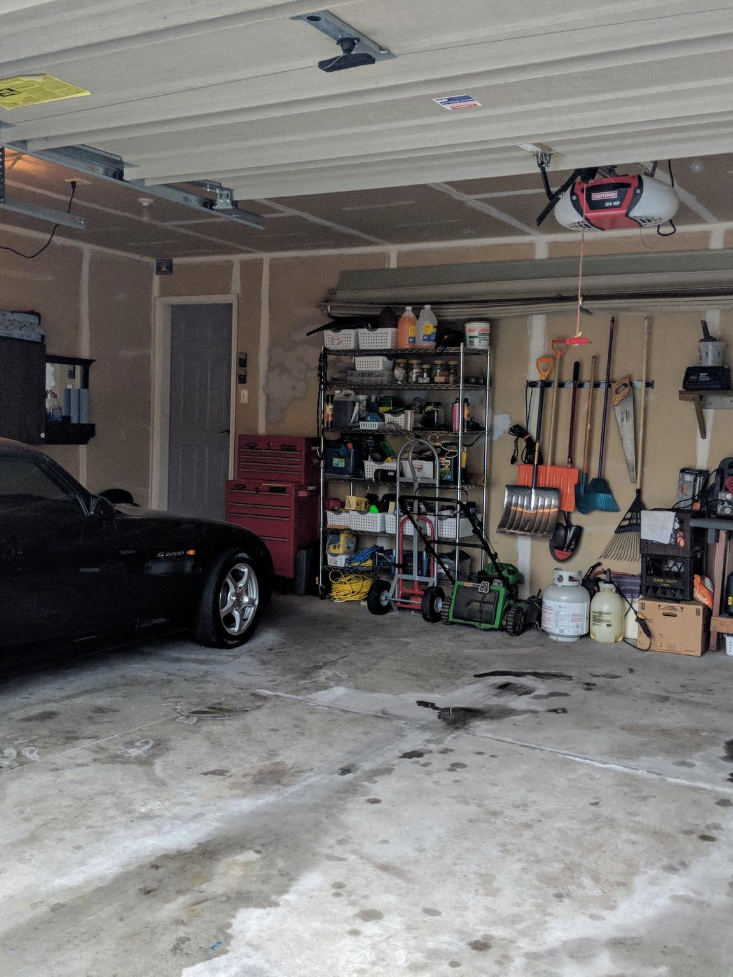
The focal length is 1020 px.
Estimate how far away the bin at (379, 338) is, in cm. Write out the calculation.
Edge pixels: (357, 338), (397, 338)
True span: about 30.4 cm
Span in the image = 397 - 357 = 40 px
Depth = focal length * true span / span in the image = 1020 * 30.4 / 40 = 775.2 cm
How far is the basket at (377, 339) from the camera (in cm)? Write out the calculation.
Edge pixels: (357, 338), (397, 338)
True span: about 30.4 cm
Span in the image = 397 - 357 = 40 px
Depth = focal length * true span / span in the image = 1020 * 30.4 / 40 = 775.2 cm
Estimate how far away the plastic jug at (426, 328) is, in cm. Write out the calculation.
Edge pixels: (427, 304), (425, 347)
True span: about 32.0 cm
Span in the image = sqrt((427 - 425)^2 + (347 - 304)^2) = 43 px
Depth = focal length * true span / span in the image = 1020 * 32.0 / 43 = 759.1 cm
